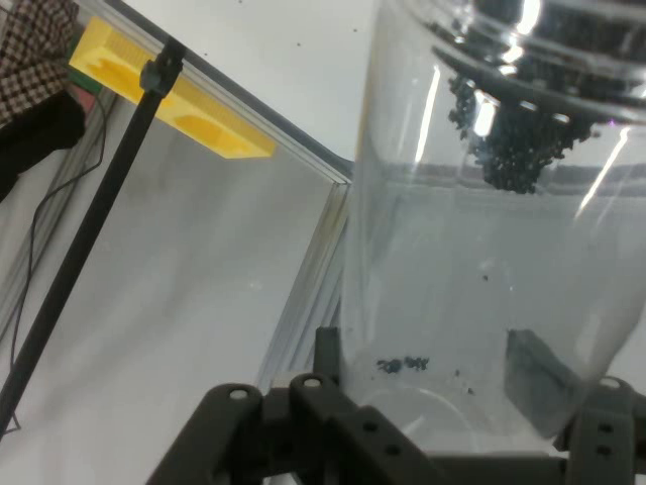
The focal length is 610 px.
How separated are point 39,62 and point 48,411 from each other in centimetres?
81.9

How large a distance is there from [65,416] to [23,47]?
32.60 inches

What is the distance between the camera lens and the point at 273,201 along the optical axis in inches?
51.03

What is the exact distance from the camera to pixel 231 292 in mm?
1261

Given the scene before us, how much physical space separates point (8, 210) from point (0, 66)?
65.1 cm

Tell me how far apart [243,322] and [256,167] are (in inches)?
14.89

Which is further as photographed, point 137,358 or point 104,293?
point 104,293

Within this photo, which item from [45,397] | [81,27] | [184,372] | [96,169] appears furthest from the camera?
[96,169]

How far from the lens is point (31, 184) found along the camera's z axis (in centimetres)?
178.6

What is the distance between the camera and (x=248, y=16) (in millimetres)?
559

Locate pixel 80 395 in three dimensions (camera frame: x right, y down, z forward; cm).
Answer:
(-57.0, 36.0, 144.6)

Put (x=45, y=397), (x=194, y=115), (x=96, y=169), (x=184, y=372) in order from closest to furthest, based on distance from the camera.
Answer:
(x=194, y=115), (x=184, y=372), (x=45, y=397), (x=96, y=169)

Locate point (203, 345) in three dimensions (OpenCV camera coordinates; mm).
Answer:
(-244, 210, 1248)

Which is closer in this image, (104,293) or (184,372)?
(184,372)

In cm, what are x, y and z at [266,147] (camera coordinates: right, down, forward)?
(-8.9, -15.1, 96.7)

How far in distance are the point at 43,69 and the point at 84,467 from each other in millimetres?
854

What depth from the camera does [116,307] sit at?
1.505 metres

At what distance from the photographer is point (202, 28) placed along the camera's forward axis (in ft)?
2.024

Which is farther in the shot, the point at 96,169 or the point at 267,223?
the point at 96,169

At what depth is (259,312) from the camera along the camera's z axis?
118.1 centimetres

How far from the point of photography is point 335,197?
1058 mm

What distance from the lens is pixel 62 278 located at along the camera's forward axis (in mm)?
657

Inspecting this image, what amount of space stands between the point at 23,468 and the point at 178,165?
82.3cm
